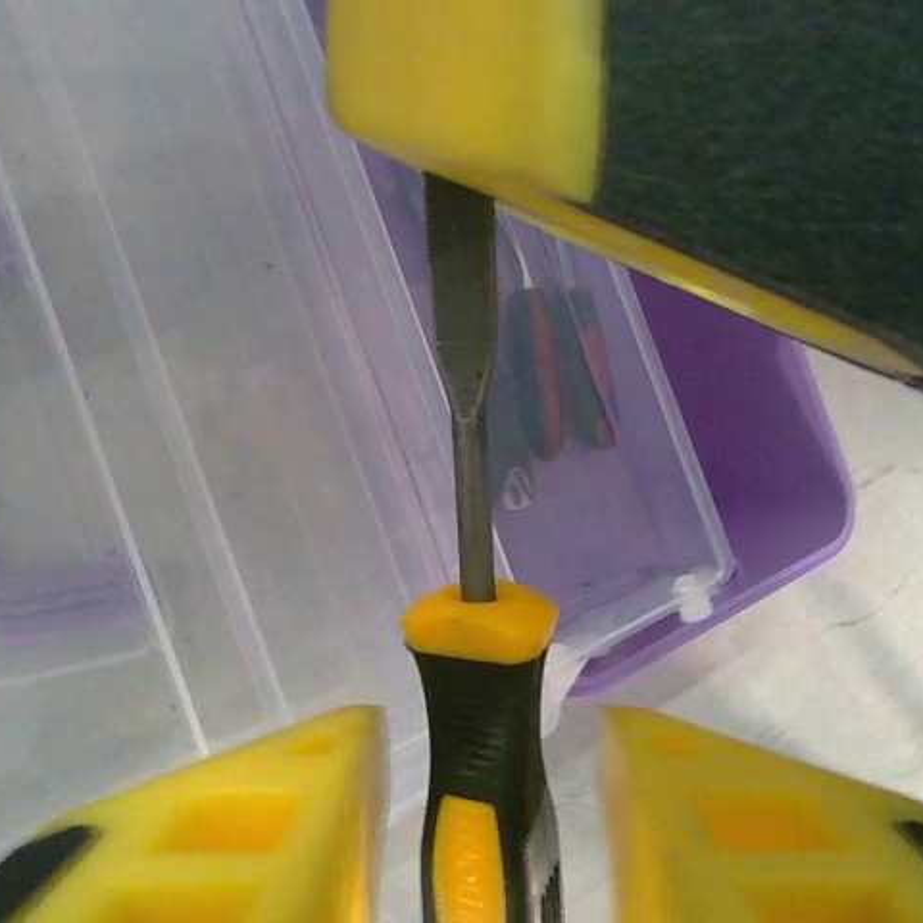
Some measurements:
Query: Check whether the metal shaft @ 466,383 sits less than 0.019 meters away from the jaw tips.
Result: no
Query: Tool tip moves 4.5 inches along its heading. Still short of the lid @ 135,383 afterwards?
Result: yes
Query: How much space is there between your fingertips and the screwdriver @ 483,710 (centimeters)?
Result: ~1.5 centimeters
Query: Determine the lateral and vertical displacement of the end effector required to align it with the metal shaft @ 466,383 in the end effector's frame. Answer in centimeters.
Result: 0.3 centimeters to the left, 4.4 centimeters up
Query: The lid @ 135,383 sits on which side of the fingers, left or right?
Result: left
